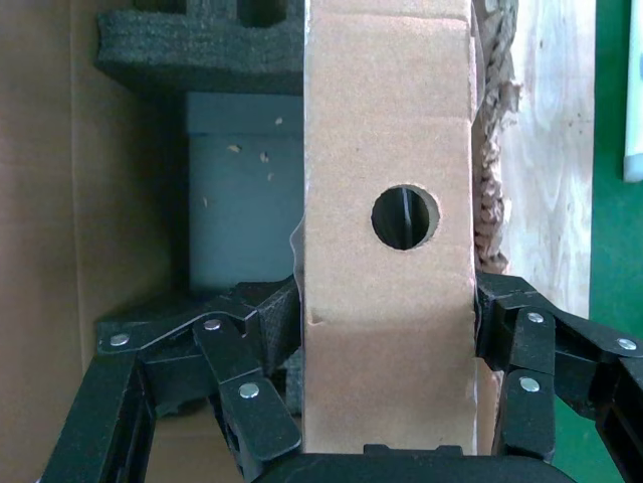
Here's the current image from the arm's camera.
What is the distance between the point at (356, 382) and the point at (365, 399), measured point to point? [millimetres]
6 millimeters
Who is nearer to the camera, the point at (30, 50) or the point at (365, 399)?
The point at (365, 399)
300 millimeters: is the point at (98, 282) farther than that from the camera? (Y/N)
Y
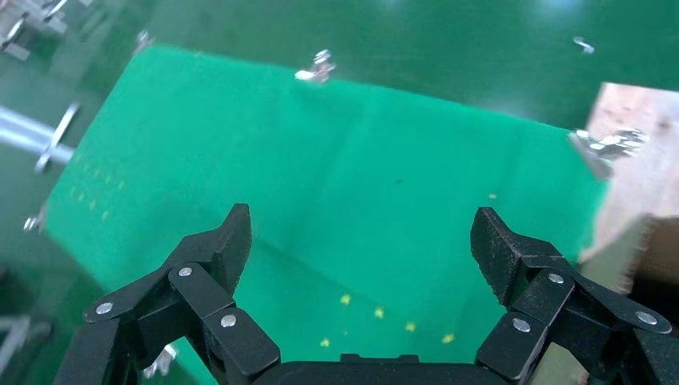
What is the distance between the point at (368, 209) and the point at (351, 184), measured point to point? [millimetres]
59 millimeters
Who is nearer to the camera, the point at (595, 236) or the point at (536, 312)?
The point at (536, 312)
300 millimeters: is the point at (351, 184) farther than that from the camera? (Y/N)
Y
